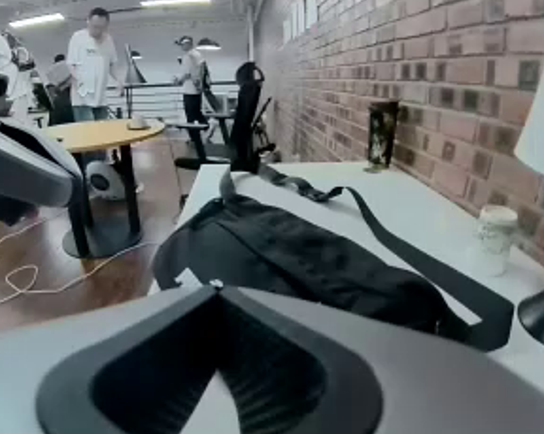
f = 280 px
- Give me the depth of the spot at (312,68).
A. 243.9 centimetres
B. 162.7 centimetres
- B.
- Give me the depth of the spot at (344,272).
A. 22.9 centimetres
B. 33.6 centimetres
- B.
- Give me the depth of the spot at (418,29).
A. 93.9 centimetres
B. 61.8 centimetres
C. 216.2 centimetres
D. 142.5 centimetres
- B.
